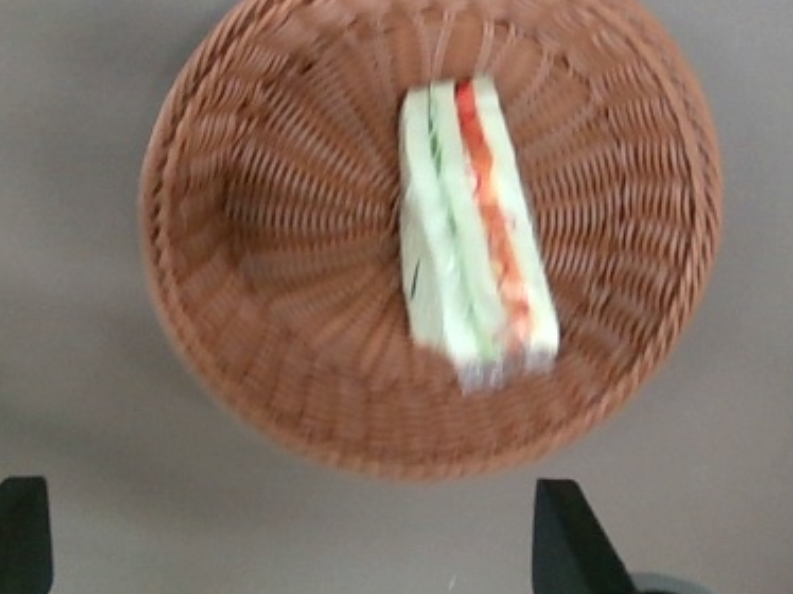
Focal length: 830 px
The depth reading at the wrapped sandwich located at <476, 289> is 35.8 centimeters.
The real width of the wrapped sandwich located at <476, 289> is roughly 6.6 centimeters.
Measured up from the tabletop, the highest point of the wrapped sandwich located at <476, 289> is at 13.4 centimeters.
